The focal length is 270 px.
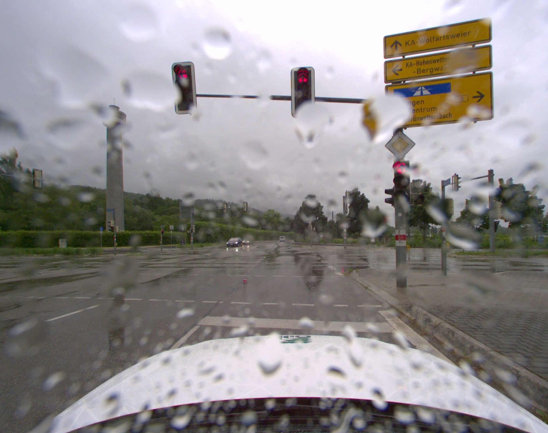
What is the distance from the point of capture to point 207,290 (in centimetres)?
758

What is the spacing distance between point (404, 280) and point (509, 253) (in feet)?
44.1

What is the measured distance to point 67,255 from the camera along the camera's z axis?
2616 centimetres

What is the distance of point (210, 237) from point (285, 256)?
34208 mm

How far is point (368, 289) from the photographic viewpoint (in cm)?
720

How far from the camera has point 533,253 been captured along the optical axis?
15951 millimetres

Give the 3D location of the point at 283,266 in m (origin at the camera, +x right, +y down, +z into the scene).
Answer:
(0.47, 2.36, 12.78)

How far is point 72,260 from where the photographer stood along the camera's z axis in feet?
86.5

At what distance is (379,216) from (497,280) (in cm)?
437

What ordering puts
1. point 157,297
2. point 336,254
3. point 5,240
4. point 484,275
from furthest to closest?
1. point 5,240
2. point 336,254
3. point 484,275
4. point 157,297

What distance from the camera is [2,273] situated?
13.3 meters

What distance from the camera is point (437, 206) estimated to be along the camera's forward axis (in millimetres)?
37730

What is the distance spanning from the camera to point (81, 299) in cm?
678

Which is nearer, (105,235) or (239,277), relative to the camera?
(239,277)

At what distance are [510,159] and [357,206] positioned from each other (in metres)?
38.2

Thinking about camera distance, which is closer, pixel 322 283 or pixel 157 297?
pixel 157 297

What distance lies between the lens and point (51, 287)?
8.76 m

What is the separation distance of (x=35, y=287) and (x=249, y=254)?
1465cm

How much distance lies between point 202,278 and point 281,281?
305 centimetres

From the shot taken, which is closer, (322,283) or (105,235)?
(322,283)

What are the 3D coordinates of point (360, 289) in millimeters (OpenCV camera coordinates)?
(2388, 1989, 7264)

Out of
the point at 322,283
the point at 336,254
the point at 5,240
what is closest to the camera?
the point at 322,283

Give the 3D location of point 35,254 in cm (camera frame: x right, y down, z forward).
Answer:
(-2314, 374, 2730)
